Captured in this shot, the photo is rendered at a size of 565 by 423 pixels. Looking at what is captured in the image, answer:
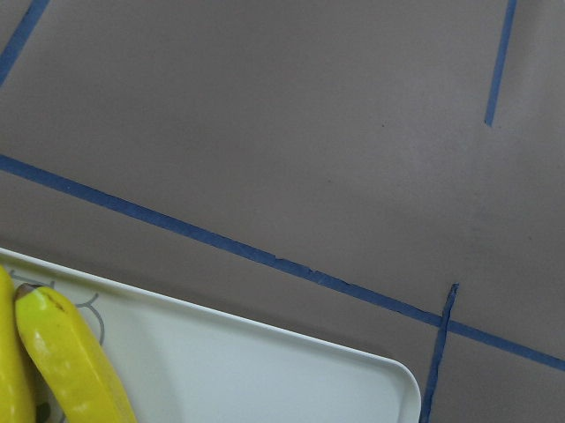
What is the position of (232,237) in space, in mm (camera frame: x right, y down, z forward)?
(-39, 18, 320)

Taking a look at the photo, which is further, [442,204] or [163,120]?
[442,204]

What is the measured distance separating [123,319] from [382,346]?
8.13 inches

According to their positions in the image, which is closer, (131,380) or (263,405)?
(131,380)

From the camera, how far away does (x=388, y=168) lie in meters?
0.372

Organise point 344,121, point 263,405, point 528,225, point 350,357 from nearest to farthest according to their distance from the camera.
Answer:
point 263,405, point 350,357, point 344,121, point 528,225

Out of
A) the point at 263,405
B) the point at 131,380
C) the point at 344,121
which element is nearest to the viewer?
the point at 131,380

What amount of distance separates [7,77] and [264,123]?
18.8cm

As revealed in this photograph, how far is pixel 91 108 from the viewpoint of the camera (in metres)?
0.302

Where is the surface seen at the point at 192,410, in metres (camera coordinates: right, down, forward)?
(-0.064, 0.139, 0.290)

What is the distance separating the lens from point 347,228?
351 mm

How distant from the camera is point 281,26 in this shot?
0.361 metres

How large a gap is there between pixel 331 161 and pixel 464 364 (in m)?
0.216

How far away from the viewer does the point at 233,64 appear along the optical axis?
342 millimetres

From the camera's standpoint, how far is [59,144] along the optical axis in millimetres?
292

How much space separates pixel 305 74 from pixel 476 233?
219 millimetres

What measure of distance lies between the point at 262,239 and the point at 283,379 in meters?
0.108

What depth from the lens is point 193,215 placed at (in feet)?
1.027

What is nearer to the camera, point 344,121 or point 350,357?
point 350,357

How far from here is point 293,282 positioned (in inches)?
12.95

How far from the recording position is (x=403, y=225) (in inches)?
14.50

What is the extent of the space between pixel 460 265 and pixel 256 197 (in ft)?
0.662

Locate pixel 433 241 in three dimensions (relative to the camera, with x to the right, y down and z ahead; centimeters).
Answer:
(13.8, 2.6, 37.5)
